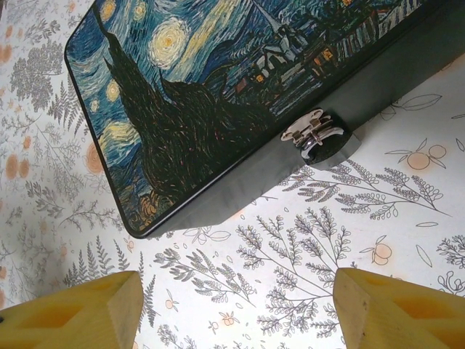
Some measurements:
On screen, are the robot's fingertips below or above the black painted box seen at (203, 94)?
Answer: Below
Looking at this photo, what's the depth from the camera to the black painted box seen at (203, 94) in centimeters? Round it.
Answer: 15 cm
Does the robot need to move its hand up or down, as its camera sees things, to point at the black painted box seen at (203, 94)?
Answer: Up
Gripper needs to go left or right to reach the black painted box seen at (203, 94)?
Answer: Left
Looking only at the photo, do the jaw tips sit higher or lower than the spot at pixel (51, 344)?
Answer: Higher
